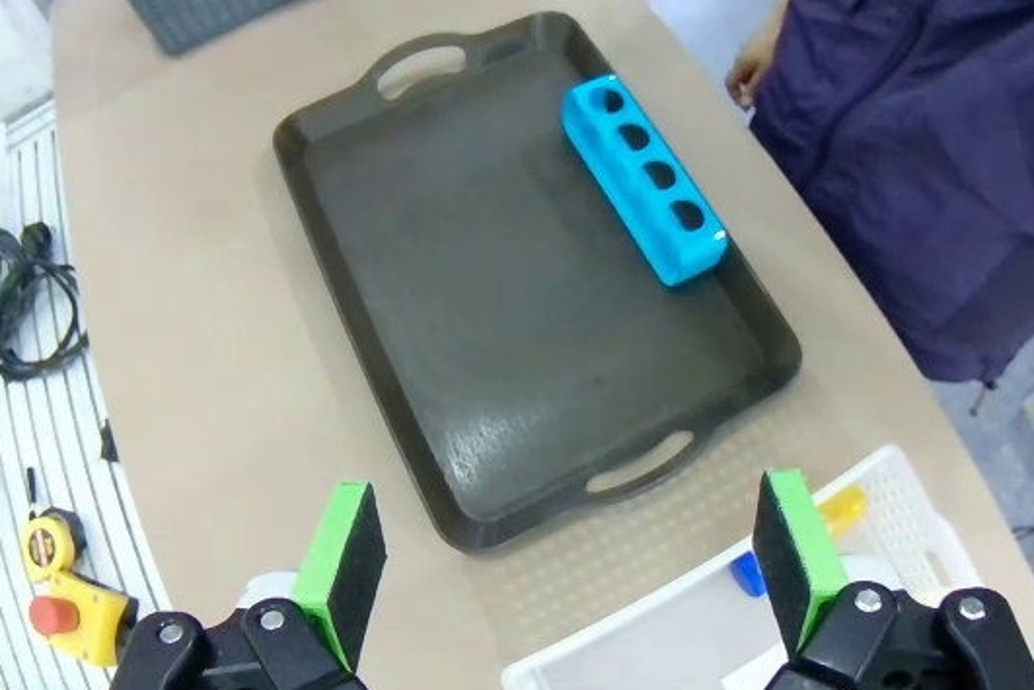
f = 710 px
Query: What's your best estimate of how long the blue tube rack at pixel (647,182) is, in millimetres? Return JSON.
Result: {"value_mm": 174}
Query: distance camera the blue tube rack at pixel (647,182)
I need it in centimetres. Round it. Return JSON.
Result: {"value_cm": 51}
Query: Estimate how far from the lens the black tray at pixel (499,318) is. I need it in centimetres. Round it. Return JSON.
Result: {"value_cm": 52}
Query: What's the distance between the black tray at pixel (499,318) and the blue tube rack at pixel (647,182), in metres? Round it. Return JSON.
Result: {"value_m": 0.15}
